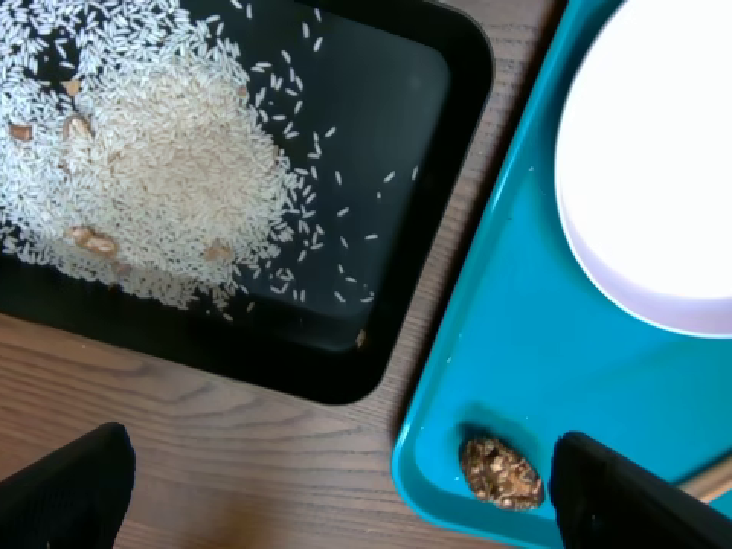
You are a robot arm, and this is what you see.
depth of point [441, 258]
About 26.7 centimeters
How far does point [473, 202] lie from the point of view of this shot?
About 25.7 centimeters
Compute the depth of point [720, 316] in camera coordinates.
About 27.3 centimeters
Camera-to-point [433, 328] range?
About 28.0 centimeters
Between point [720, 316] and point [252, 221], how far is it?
About 25.5 centimeters
